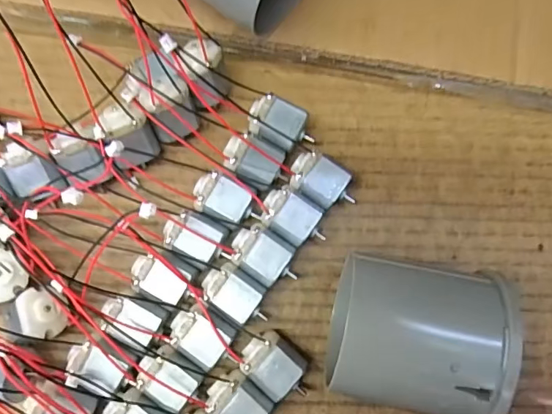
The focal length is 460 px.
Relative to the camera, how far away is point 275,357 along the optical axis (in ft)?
0.573

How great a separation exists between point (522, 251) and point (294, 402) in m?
0.117

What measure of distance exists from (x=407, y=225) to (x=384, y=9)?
9.1 centimetres

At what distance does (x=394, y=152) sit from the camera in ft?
0.671

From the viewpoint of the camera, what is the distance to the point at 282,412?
186 mm

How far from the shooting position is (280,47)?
7.58 inches

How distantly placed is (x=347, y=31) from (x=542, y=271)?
13.2 cm

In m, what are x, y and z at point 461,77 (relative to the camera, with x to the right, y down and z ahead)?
(0.077, -0.054, 0.192)

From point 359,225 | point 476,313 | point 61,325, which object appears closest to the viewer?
point 476,313

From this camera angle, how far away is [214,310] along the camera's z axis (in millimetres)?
178

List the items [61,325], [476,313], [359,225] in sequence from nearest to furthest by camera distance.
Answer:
[476,313]
[61,325]
[359,225]

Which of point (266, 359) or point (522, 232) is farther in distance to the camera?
point (522, 232)

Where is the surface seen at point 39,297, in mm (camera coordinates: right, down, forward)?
(-86, 33, 166)

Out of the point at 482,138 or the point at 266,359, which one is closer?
the point at 266,359

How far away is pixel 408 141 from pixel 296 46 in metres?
0.065

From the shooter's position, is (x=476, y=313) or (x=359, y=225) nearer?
(x=476, y=313)

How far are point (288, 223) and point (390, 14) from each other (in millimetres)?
97

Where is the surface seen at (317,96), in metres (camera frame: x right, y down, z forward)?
(0.019, -0.050, 0.207)

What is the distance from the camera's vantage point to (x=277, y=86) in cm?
20.7

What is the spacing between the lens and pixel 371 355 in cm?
14.5

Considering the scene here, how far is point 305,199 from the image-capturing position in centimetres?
18.5

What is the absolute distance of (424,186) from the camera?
0.665 ft

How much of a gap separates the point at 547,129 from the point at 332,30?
10.8 cm
